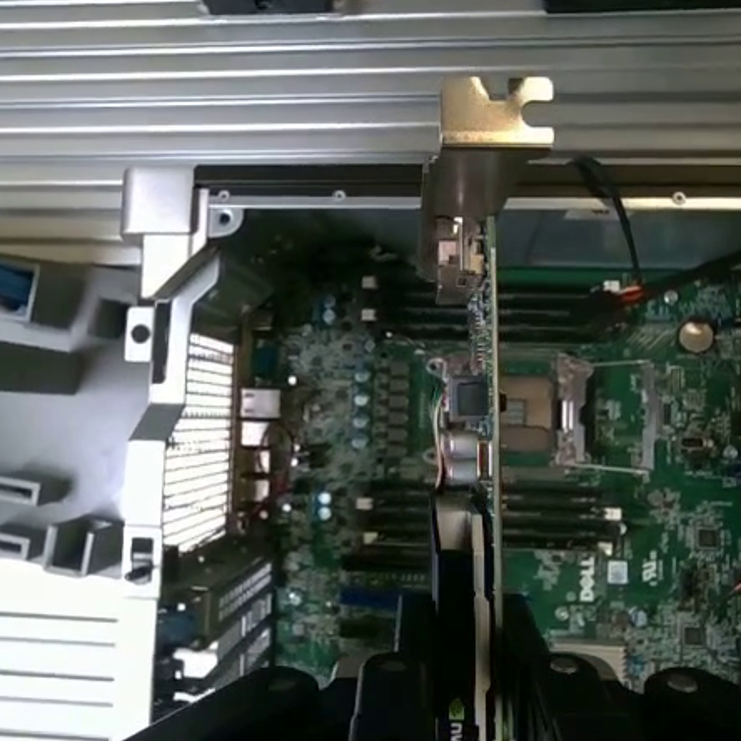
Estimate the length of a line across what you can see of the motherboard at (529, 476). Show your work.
Actual size ~ 28.0 cm
Endpoints: (279, 472), (736, 480)
Apparent size = sqrt((736 - 279)**2 + (480 - 472)**2) = 457 px
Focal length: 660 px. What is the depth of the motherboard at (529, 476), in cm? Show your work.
Depth = focal length * actual size / apparent size = 660 * 28.0 / 457 = 40.4 cm
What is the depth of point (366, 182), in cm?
27.2
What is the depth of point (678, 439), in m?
0.397
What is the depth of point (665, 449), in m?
0.397
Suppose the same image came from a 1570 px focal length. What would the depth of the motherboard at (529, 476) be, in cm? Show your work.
Depth = focal length * actual size / apparent size = 1570 * 28.0 / 457 = 96.2 cm
